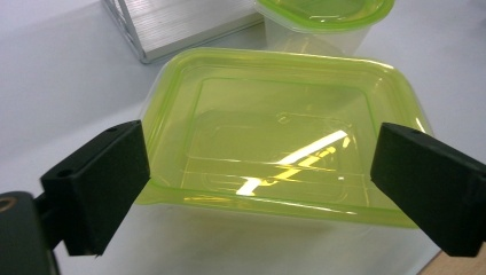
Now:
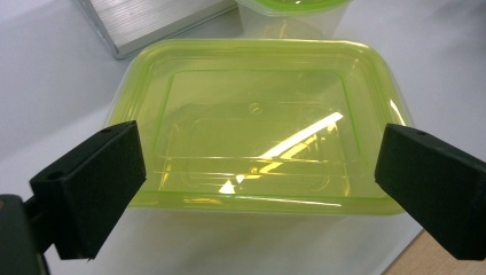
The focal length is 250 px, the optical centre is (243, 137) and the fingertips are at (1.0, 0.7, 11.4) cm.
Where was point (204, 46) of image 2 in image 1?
[232, 56]
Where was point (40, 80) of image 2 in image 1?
[68, 80]
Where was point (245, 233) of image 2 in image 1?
[261, 237]
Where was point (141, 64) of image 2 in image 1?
[173, 68]
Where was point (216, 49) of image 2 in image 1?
[243, 60]
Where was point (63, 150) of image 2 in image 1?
[73, 148]
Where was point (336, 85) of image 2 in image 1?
[359, 101]
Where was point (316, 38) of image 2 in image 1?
[340, 56]
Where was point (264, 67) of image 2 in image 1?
[289, 78]
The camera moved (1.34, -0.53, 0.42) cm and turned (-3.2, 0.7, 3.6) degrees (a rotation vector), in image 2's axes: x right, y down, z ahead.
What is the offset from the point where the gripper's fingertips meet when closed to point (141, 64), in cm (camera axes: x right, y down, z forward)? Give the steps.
In image 1: (173, 68)
Lens distortion: small
With the camera's turn undone = (173, 68) rotated by (3.2, -0.7, -3.6) degrees = (164, 57)
Parallax in x = 164 - 141 = 23 px
Pixels from centre = 164 - 243 = -79 px
Depth = (focal length * move right - pixels from centre * move ahead) / parallax = (250 * 1.34 - (-79) * 0.42) / 23 = (335 - (-33.18)) / 23 = 368.18 / 23 = 16.0 cm
Right of the camera = (x - centre x) * depth / focal length = (141 - 243) * 16.0 / 250 = -6.5 cm
Down from the camera = (y - centre y) * depth / focal length = (64 - 137) * 16.0 / 250 = -4.7 cm
From the fingertips = (right, down, depth) - fingertips = (-6.5, -4.7, 16.0) - (1.0, 0.7, 11.4) = (-7.5, -5.4, 4.6) cm
Between the fingers? no
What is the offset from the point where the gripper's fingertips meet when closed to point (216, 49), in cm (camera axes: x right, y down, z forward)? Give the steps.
In image 1: (243, 60)
Lens distortion: small, but there's too little parallax to triangulate reliably
Estimated depth ≈ 16.4 cm
Right of the camera = (x - centre x) * depth / focal length = (216 - 243) * 16.4 / 250 = -1.8 cm
Down from the camera = (y - centre y) * depth / focal length = (49 - 137) * 16.4 / 250 = -5.8 cm
From the fingertips = (right, down, depth) - fingertips = (-1.8, -5.8, 16.4) - (1.0, 0.7, 11.4) = (-2.8, -6.5, 5.0) cm
Between the fingers? no
